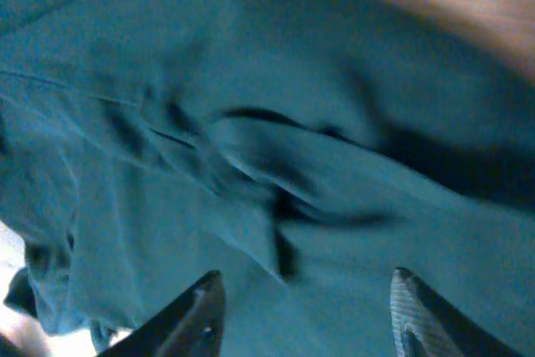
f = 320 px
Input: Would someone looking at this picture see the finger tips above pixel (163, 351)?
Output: Yes.
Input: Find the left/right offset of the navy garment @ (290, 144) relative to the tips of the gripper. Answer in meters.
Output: Around 0.009 meters left.
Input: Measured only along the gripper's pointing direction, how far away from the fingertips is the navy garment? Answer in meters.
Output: Around 0.107 meters to go.
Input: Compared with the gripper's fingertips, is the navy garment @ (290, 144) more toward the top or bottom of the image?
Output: The navy garment @ (290, 144) is nearer the top of the image than the gripper's fingertips.
